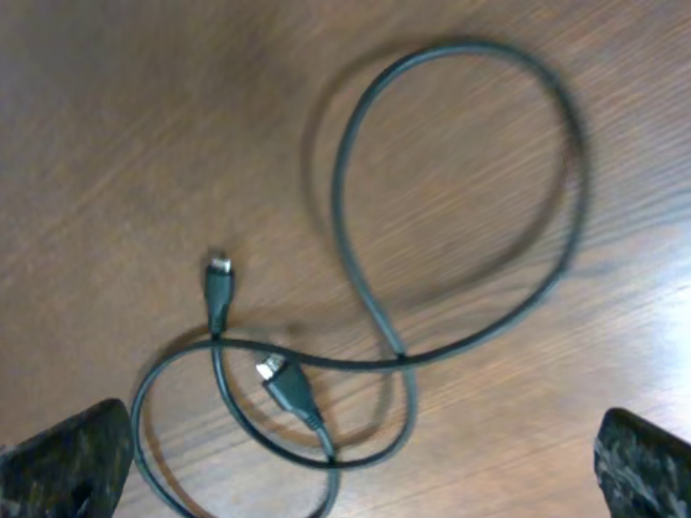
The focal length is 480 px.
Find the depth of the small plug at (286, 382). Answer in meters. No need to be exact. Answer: Close to 0.28 m.
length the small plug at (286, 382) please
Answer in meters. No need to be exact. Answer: I make the small plug at (286, 382) about 0.05 m.
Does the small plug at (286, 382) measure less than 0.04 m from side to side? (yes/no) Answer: Yes.
